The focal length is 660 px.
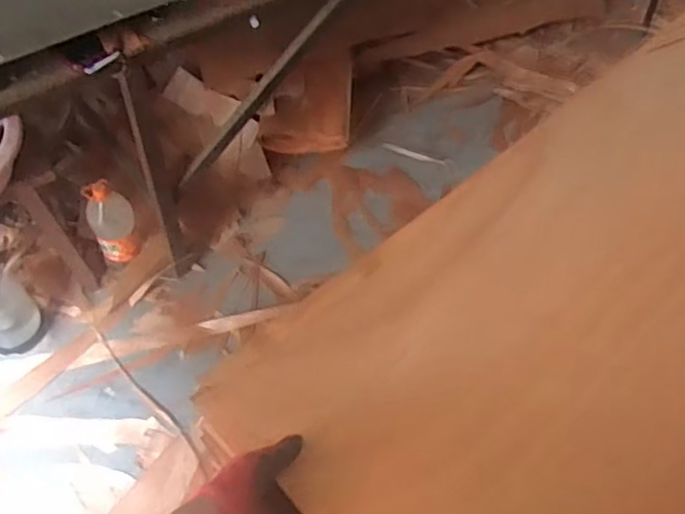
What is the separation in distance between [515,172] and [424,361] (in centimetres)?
32.8

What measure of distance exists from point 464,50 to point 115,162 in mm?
1212

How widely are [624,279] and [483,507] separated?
31.5 cm

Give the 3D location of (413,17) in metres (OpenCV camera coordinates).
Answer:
(0.228, -0.767, 2.100)

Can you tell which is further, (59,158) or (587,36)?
(587,36)

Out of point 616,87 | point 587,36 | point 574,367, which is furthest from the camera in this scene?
point 587,36

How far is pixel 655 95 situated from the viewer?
0.958m

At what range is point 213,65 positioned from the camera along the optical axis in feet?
5.724

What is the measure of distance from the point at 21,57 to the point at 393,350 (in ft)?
2.411

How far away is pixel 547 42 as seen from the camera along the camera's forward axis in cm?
228.5

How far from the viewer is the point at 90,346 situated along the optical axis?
1.516 meters

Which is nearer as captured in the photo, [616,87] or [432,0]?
[616,87]

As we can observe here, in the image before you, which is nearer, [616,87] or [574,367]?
[574,367]

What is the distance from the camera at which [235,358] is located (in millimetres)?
760

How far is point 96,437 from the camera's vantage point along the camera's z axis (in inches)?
55.50

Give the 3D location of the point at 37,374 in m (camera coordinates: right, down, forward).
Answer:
(-0.682, 0.264, 1.469)

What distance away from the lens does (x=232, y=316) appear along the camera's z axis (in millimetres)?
1592

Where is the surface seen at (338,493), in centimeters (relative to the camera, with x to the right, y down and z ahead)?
(-0.4, 22.7, 62.9)

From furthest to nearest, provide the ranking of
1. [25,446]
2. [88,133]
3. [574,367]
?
[88,133] → [25,446] → [574,367]

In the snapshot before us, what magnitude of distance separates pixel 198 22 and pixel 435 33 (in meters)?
1.160

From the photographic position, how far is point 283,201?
5.615 feet

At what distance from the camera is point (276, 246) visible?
1.693 metres

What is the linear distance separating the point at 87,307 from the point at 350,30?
109.4cm
